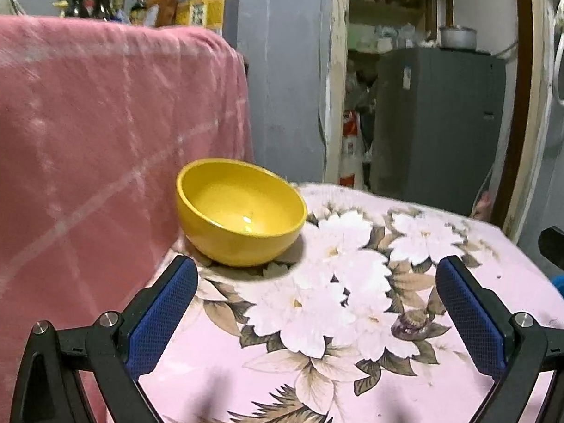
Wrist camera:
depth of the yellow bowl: 339 millimeters.
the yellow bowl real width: 118 millimeters.
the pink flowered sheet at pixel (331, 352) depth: 187 millimeters.
